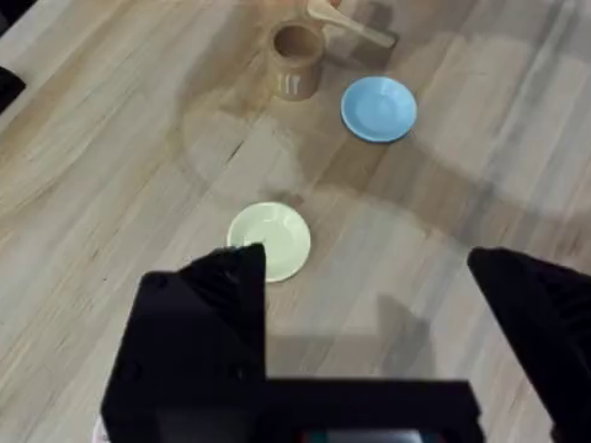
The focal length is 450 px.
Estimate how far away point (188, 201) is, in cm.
45.1
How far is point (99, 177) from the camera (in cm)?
46.0
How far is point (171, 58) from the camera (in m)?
0.509
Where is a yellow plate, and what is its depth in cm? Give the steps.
Position in the image: (269, 223)
Endpoints: (243, 211), (302, 266)
Apparent size = √((302 − 243)² + (266 − 211)²) = 81 px
Real size ≈ 7.9 cm
Depth = focal length × real size / apparent size = 450 × 7.9 / 81 = 43.9 cm
